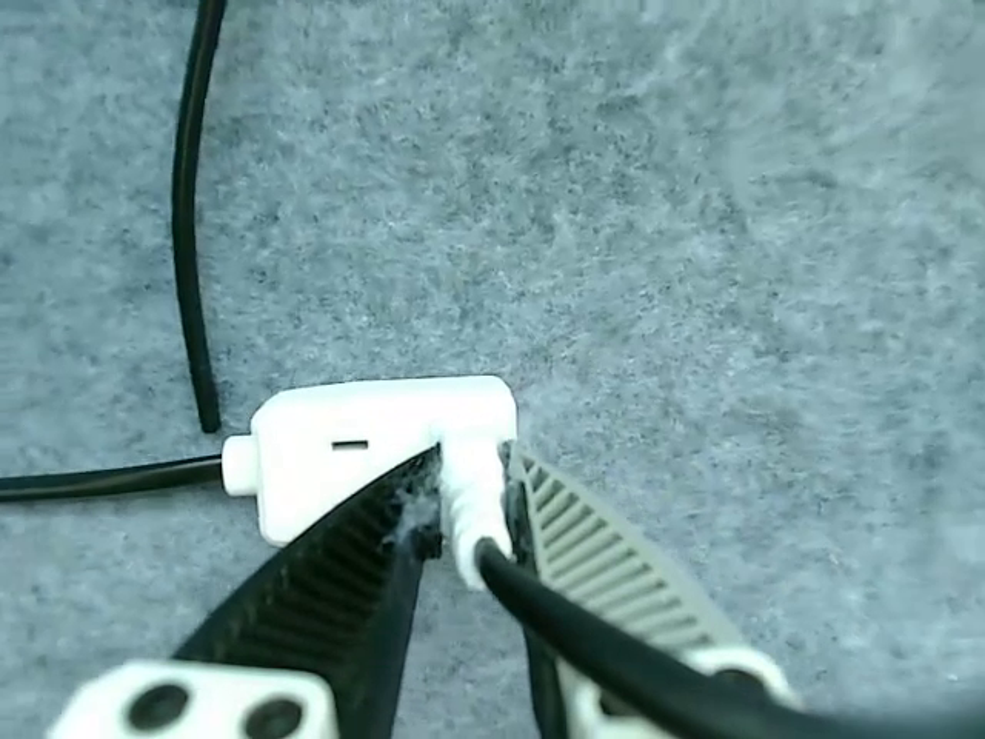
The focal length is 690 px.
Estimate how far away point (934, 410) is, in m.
0.134
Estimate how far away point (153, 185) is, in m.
0.117
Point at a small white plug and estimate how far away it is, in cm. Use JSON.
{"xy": [319, 442], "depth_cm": 12.2}
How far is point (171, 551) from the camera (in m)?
0.140
